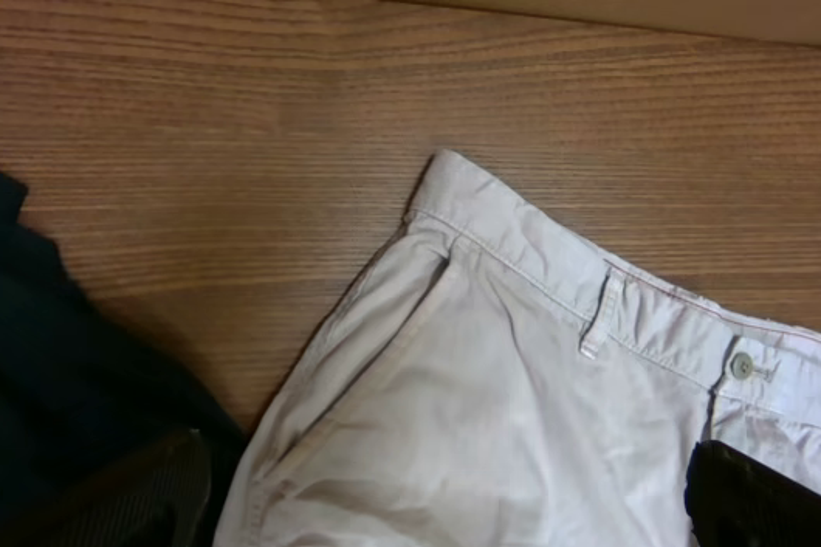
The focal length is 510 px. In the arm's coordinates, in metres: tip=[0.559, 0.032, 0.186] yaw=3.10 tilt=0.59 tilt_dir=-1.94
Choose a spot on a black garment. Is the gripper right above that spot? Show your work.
Black garment: pixel (68, 394)
Spot straight below the gripper: (377, 372)
Gap right in the image ≈ -0.148 m
Gap up in the image ≈ -0.008 m
Image right, in the arm's axes = (cos(yaw), sin(yaw)) = (cos(3.10), sin(3.10)) = (-0.999, 0.042)
Image up, in the arm's axes = (-sin(yaw), cos(yaw)) = (-0.042, -0.999)
Move = gap right × image right + gap up × image up = -0.148 × (-0.999, 0.042) + (-0.008) × (-0.042, -0.999) = (0.148, 0.002) m
Goal = tip + move = (0.559, 0.032) + (0.148, 0.002) = (0.707, 0.034) m
Length of the move = √(0.148² + 0.002²) = 0.148 m
Lined up (within 0.02 m)? 0.148 ≥ 0.02, so no
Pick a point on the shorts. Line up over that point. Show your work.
Shorts: pixel (513, 385)
Spot straight below the gripper: (377, 372)
Gap right in the image ≈ 0.080 m
Gap up in the image ≈ -0.008 m
Image right, in the arm's axes = (cos(yaw), sin(yaw)) = (cos(3.10), sin(3.10)) = (-0.999, 0.042)
Image up, in the arm's axes = (-sin(yaw), cos(yaw)) = (-0.042, -0.999)
Move = gap right × image right + gap up × image up = 0.080 × (-0.999, 0.042) + (-0.008) × (-0.042, -0.999) = (-0.080, 0.011) m
Goal = tip + move = (0.559, 0.032) + (-0.080, 0.011) = (0.479, 0.043) m
Length of the move = √((-0.080)² + 0.011²) = 0.081 m
Lined up before moving (within 0.02 m)? 0.081 ≥ 0.02, so no
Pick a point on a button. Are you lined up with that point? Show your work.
Button: pixel (744, 366)
Spot straight below the gripper: (377, 372)
Gap right in the image ≈ 0.240 m
Gap up in the image ≈ 0.002 m
Image right, in the arm's axes = (cos(yaw), sin(yaw)) = (cos(3.10), sin(3.10)) = (-0.999, 0.042)
Image up, in the arm's axes = (-sin(yaw), cos(yaw)) = (-0.042, -0.999)
Move = gap right × image right + gap up × image up = 0.240 × (-0.999, 0.042) + 0.002 × (-0.042, -0.999) = (-0.240, 0.008) m
Goal = tip + move = (0.559, 0.032) + (-0.240, 0.008) = (0.319, 0.040) m
Length of the move = √((-0.240)² + 0.008²) = 0.240 m
Lined up (within 0.02 m)? 0.240 ≥ 0.02, so no
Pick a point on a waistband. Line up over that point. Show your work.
Waistband: pixel (674, 327)
Spot straight below the gripper: (377, 372)
Gap right in the image ≈ 0.188 m
Gap up in the image ≈ 0.027 m
Image right, in the arm's axes = (cos(yaw), sin(yaw)) = (cos(3.10), sin(3.10)) = (-0.999, 0.042)
Image up, in the arm's axes = (-sin(yaw), cos(yaw)) = (-0.042, -0.999)
Move = gap right × image right + gap up × image up = 0.188 × (-0.999, 0.042) + 0.027 × (-0.042, -0.999) = (-0.189, -0.019) m
Goal = tip + move = (0.559, 0.032) + (-0.189, -0.019) = (0.370, 0.013) m
Length of the move = √((-0.189)² + (-0.019)²) = 0.190 m
Lined up before moving (within 0.02 m)? 0.190 ≥ 0.02, so no
